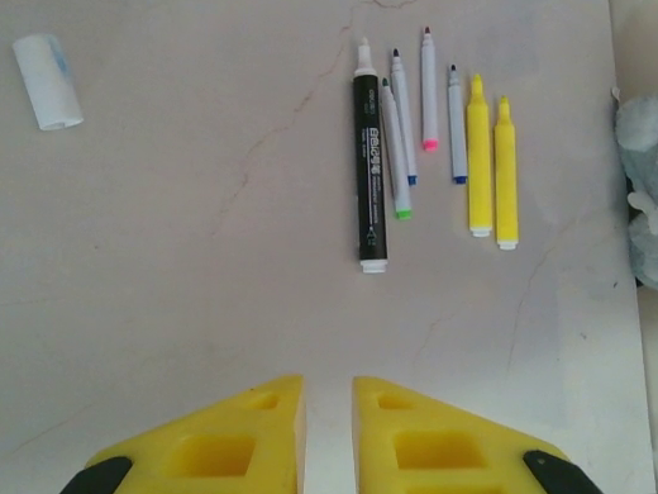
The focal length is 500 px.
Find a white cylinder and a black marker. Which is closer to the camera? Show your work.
White cylinder: pixel (47, 80), depth ≈ 17.3 cm
Black marker: pixel (371, 174), depth ≈ 27.9 cm
Comparison: 17.3 < 27.9
Closer to the camera: white cylinder
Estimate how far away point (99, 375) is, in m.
0.186
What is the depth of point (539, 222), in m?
0.437
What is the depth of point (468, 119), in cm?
36.7
